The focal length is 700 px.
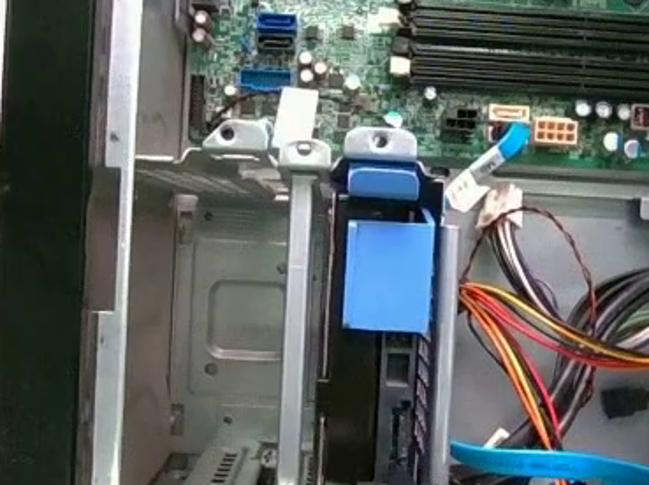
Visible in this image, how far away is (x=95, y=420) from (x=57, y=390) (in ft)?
0.04

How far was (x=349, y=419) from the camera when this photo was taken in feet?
0.56

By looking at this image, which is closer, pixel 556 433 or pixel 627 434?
pixel 556 433

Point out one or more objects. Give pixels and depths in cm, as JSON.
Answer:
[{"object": "disk", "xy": [386, 343], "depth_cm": 17.4}, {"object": "grey drive cage", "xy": [227, 327], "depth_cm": 32.6}]

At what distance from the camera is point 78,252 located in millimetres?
153

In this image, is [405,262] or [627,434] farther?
[627,434]

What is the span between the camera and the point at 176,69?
0.30 m

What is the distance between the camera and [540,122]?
29.9 cm

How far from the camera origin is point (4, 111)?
15.2cm

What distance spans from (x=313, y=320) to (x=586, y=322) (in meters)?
0.15

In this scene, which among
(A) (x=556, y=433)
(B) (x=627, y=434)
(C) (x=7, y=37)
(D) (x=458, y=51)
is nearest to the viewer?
(C) (x=7, y=37)

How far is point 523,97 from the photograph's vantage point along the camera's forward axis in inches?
12.08

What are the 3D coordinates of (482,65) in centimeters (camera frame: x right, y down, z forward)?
(7.0, -7.8, 30.4)

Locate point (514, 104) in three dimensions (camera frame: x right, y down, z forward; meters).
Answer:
(0.085, -0.062, 0.307)

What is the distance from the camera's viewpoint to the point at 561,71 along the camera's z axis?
0.30 m

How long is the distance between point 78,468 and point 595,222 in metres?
0.25

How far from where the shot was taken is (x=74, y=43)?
0.15m

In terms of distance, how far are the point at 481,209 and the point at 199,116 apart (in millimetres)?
133
